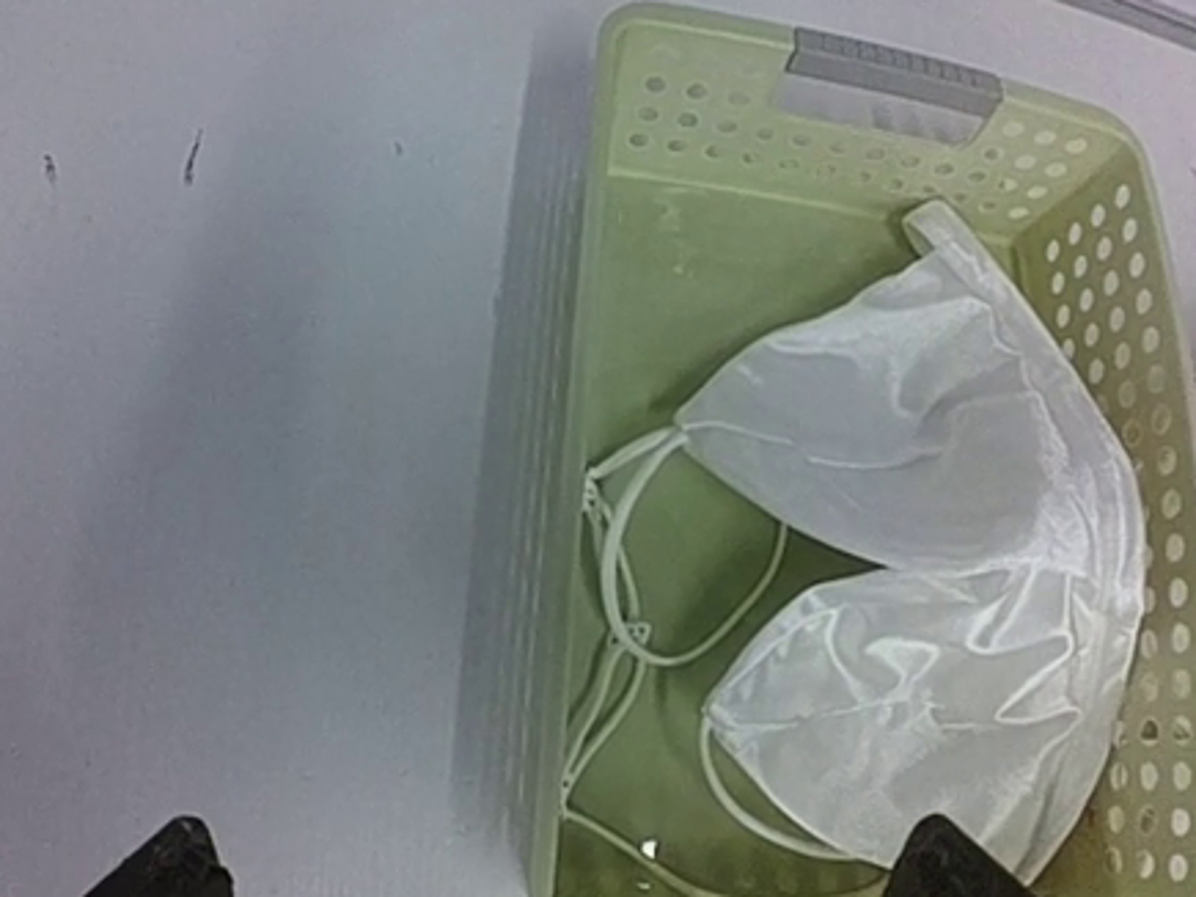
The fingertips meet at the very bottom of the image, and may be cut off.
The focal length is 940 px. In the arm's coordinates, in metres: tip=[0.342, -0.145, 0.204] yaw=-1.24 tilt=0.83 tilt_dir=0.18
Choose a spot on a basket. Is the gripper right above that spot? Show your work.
Basket: at (677, 53)
Going straight down, the gripper lands at: (465, 793)
Offset right in the picture ≈ 0.057 m
Offset up in the picture ≈ 0.227 m
Picture right, in the arm's axes = (cos(yaw), sin(yaw)) = (cos(-1.24), sin(-1.24)) = (0.325, -0.946)
Picture up, in the arm's axes = (-sin(yaw), cos(yaw)) = (0.946, 0.325)
Move = offset right · picture right + offset up · picture up = 0.057 · (0.325, -0.946) + 0.227 · (0.946, 0.325) = (0.233, 0.020) m
Target = tip + move = (0.342, -0.145) + (0.233, 0.020) = (0.575, -0.125) m
Length of the move = √(0.233² + 0.020²) = 0.234 m
Lined up (within 0.02 m)? 0.234 ≥ 0.02, so no
